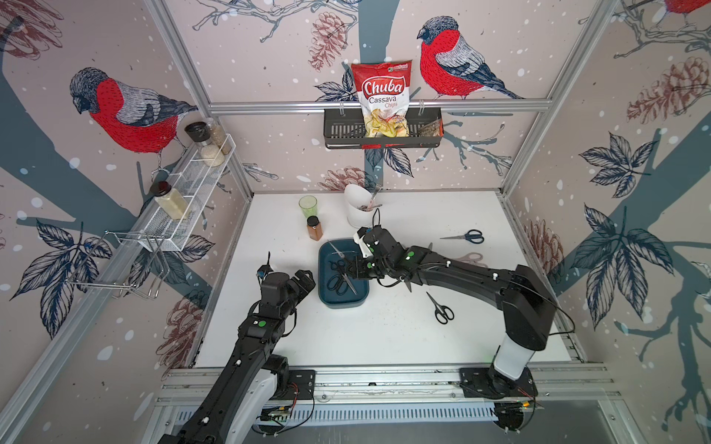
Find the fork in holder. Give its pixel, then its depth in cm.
(371, 207), 105.6 cm
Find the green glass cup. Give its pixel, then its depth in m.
(309, 204), 1.107 m
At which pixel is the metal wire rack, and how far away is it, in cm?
(126, 263), 59.7 cm
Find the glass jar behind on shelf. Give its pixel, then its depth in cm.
(218, 135), 86.2 cm
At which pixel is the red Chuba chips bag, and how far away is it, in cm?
(384, 101), 83.9 cm
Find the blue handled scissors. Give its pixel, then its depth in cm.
(475, 236), 107.0 cm
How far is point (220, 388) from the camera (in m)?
0.47
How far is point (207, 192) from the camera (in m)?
0.79
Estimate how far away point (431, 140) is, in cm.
91.8
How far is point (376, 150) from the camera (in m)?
1.14
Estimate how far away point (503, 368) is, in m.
0.62
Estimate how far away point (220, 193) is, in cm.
108.1
